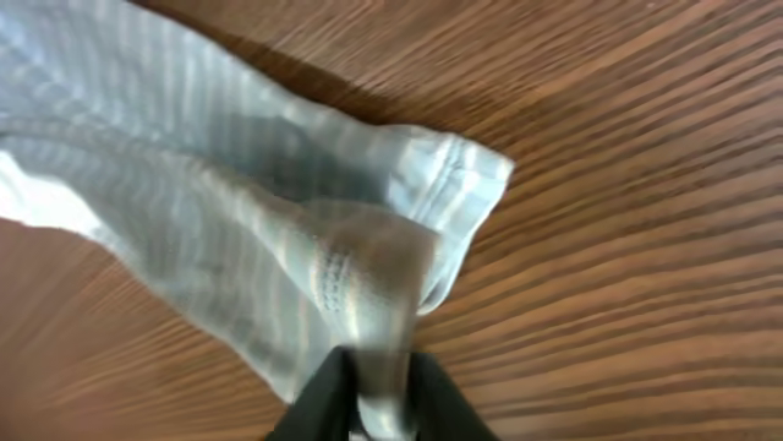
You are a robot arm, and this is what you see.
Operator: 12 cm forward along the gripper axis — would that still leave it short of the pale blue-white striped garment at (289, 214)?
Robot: no
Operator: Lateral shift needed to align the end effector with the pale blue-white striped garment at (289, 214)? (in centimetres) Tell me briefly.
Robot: Should be 3.5 cm to the left.
